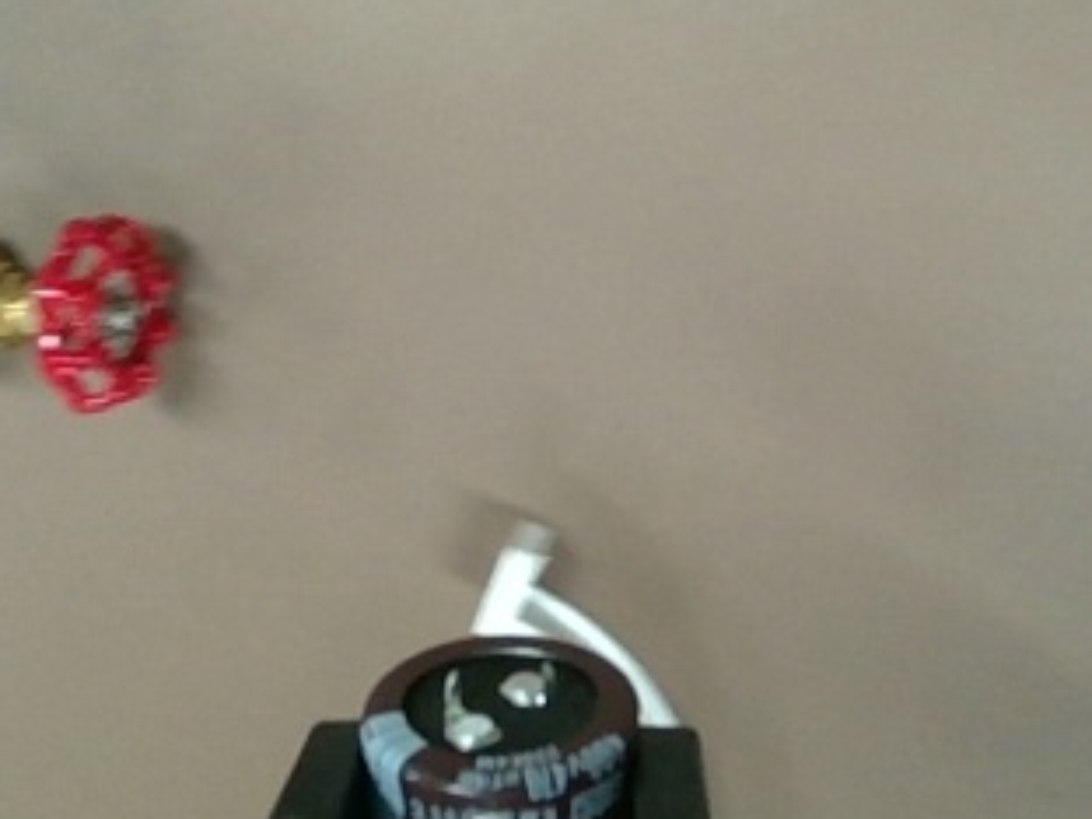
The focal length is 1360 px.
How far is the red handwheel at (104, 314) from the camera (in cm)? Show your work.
Real size ≈ 4.8 cm
Edges: (99, 217), (110, 406)
Size in the image = √((110 − 99)² + (406 − 217)²) = 189 px
Distance from the camera = focal length × real size / size in the image = 1360 × 4.8 / 189 = 34.5 cm
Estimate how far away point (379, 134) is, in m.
0.359
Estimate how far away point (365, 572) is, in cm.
38.3
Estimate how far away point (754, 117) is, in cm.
34.6
